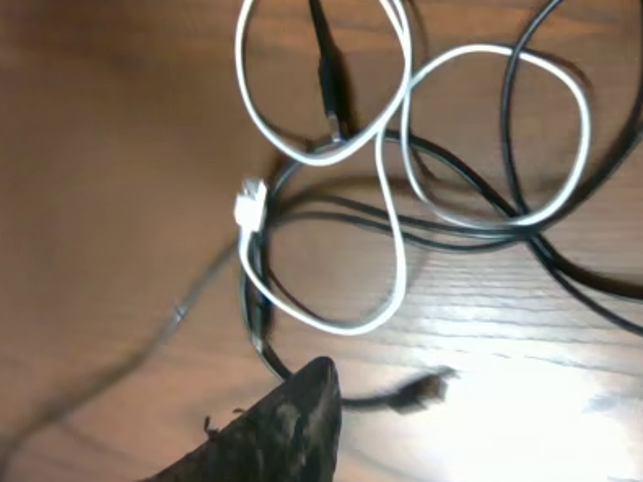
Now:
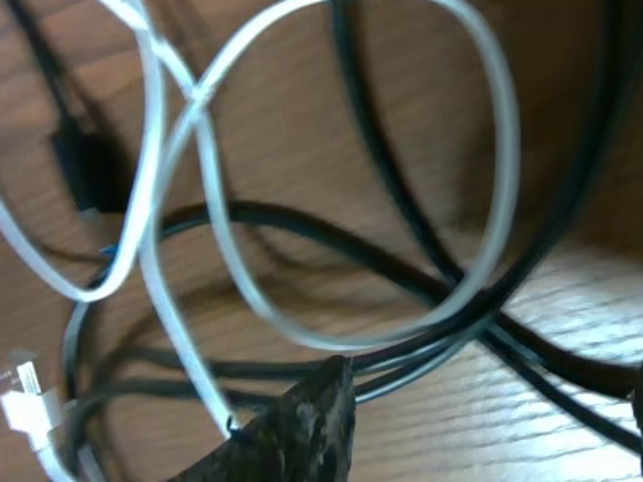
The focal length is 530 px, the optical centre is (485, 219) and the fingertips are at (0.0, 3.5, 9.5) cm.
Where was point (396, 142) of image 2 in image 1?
[513, 134]
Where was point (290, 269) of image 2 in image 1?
[432, 181]
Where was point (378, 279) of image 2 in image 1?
[482, 199]
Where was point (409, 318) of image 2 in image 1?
[492, 221]
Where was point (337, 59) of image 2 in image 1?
[498, 84]
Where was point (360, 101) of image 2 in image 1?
[505, 110]
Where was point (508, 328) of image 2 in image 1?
[541, 240]
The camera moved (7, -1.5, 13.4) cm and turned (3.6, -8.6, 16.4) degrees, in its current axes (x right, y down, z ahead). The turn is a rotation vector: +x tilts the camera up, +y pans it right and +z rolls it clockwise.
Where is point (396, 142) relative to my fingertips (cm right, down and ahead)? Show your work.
Match in image 1: (513, 134)
Lens distortion: small
Corrected for the turn = (513, 134) rotated by (-3.6, 8.6, -16.4) degrees = (572, 151)
Shift in x = 572 - 396 = 176 px
Pixels from centre = 572 - 485 = 87 px
Depth = (focal length * move right - pixels from centre * move ahead) / shift = (530 * 7 - 87 * 13.4) / 176 = (3710 - 1165.8) / 176 = 2544.2 / 176 = 14.5 cm
Right of the camera = (x - centre x) * depth / focal length = (396 - 485) * 14.5 / 530 = -2.4 cm
Down from the camera = (y - centre y) * depth / focal length = (142 - 219) * 14.5 / 530 = -2.1 cm
From the fingertips = (right, down, depth) - fingertips = (-2.4, -2.1, 14.5) - (0.0, 3.5, 9.5) = (-2.4, -5.6, 5.0) cm
Between the fingers? no
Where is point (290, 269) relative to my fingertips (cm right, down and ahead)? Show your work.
Match in image 1: (432, 181)
Lens distortion: small
Corrected for the turn = (432, 181) rotated by (-3.6, 8.6, -16.4) degrees = (507, 219)
Shift in x = 507 - 290 = 217 px
Pixels from centre = 507 - 485 = 22 px
Depth = (focal length * move right - pixels from centre * move ahead) / shift = (530 * 7 - 22 * 13.4) / 217 = (3710 - 294.8) / 217 = 3415.2 / 217 = 15.7 cm
Right of the camera = (x - centre x) * depth / focal length = (290 - 485) * 15.7 / 530 = -5.8 cm
Down from the camera = (y - centre y) * depth / focal length = (269 - 219) * 15.7 / 530 = 1.5 cm
From the fingertips = (right, down, depth) - fingertips = (-5.8, 1.5, 15.7) - (0.0, 3.5, 9.5) = (-5.8, -2.0, 6.2) cm
Between the fingers? no
